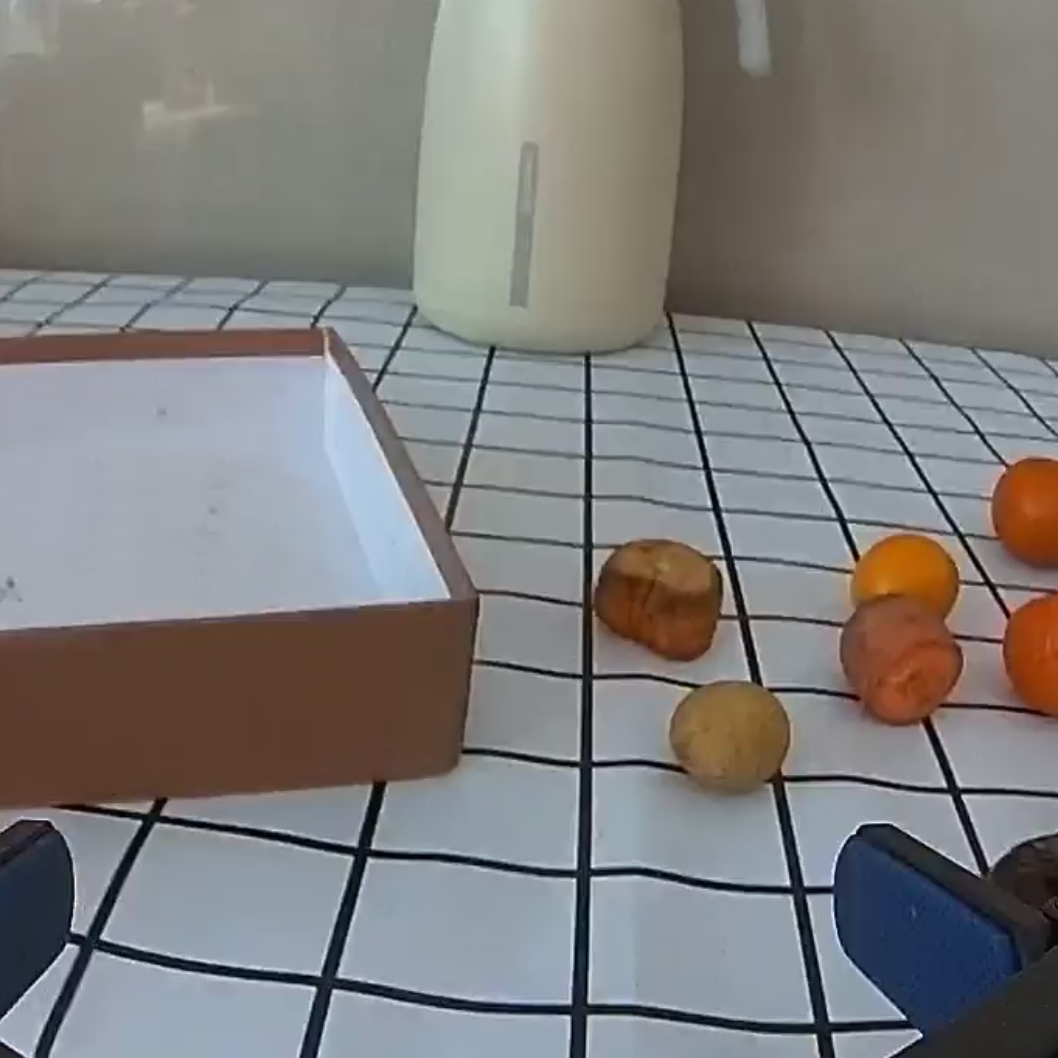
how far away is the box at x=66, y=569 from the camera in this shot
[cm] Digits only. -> 33.9
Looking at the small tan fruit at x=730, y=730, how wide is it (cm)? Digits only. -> 2.9
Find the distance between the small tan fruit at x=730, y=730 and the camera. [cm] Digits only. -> 25.6
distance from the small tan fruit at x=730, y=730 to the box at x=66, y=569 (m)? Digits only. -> 0.201
